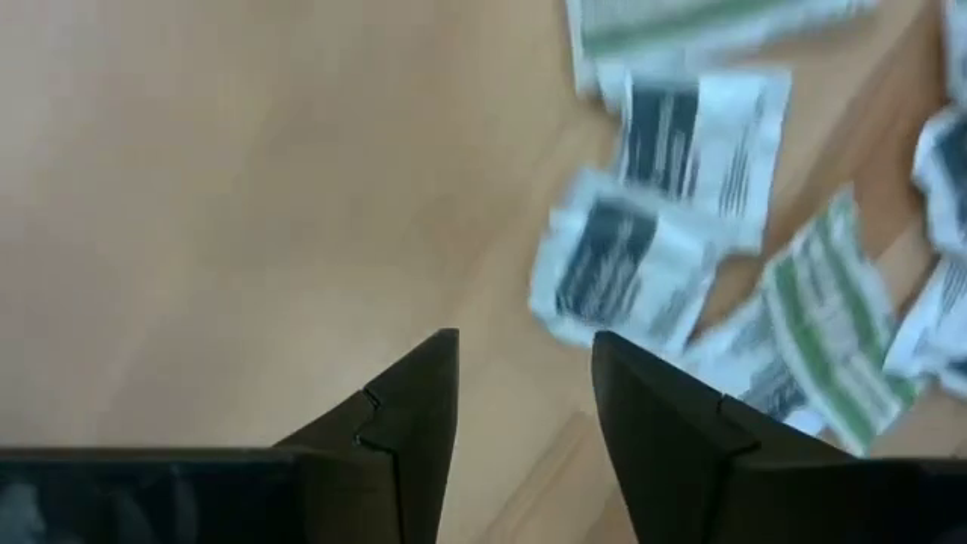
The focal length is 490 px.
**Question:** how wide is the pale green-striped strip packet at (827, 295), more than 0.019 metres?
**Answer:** Yes

